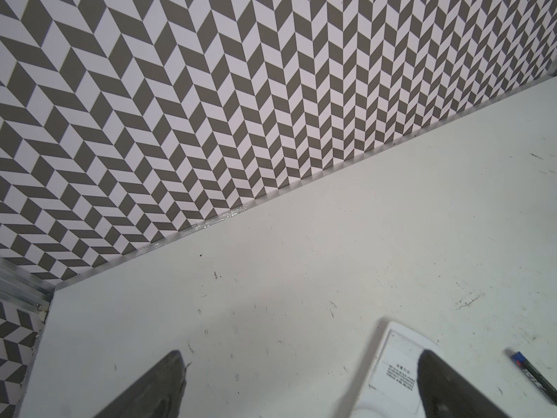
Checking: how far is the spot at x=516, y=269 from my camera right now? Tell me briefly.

Approximately 26.0 centimeters.

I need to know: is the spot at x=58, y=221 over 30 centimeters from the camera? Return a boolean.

True

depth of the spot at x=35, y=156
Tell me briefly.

31.4 centimeters.

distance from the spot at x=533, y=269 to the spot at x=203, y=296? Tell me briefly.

About 42.1 centimeters, straight-line.

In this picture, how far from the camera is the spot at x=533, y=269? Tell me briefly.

That's 25.6 centimeters.

